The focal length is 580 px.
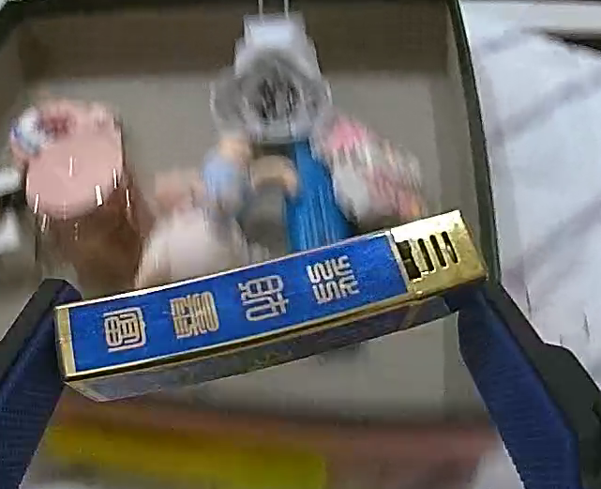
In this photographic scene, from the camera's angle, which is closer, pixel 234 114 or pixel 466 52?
pixel 466 52

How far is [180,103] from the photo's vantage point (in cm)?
32.1

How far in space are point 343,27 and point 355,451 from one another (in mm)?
232

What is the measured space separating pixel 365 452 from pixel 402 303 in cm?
10.4

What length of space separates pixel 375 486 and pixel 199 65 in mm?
261

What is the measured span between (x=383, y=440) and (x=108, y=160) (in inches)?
5.96

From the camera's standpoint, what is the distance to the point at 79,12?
323 mm

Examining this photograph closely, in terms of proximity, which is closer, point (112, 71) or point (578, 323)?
point (578, 323)

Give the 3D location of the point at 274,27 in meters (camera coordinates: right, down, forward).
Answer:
(-0.012, -0.101, 0.258)

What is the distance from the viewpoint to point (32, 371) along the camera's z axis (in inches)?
3.39

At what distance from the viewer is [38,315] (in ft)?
0.32

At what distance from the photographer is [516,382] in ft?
0.28

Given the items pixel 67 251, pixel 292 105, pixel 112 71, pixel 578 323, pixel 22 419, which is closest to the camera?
pixel 22 419

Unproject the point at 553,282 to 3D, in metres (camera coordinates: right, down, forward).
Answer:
(0.109, 0.020, 0.234)

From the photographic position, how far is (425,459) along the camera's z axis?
201 millimetres

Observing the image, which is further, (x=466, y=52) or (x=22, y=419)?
(x=466, y=52)

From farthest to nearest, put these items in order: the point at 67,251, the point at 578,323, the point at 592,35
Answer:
the point at 592,35, the point at 67,251, the point at 578,323

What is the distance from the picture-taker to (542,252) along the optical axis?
0.24m

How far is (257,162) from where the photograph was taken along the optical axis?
0.26m

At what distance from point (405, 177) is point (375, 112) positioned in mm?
81

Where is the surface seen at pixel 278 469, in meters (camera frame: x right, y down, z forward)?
(-0.006, 0.077, 0.187)

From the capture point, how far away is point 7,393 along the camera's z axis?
0.252ft

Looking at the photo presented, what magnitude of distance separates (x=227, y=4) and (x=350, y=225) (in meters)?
0.16
